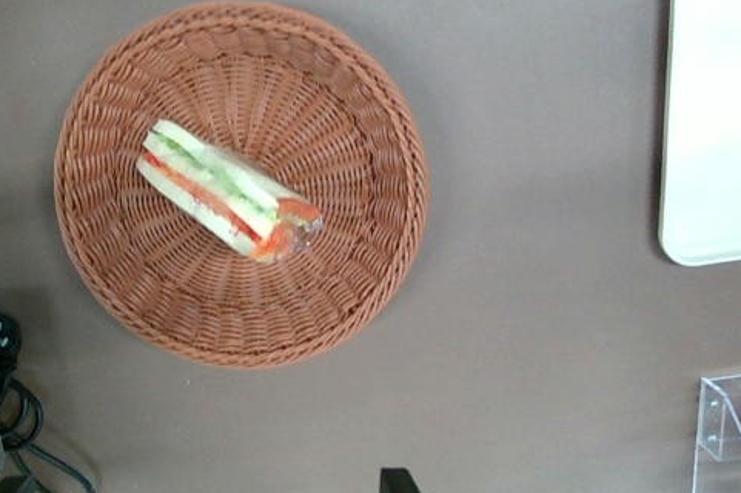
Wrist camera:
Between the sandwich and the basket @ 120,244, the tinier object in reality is the sandwich.
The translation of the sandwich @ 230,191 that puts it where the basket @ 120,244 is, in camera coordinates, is 10 centimeters left, 4 centimeters down and 10 centimeters forward.
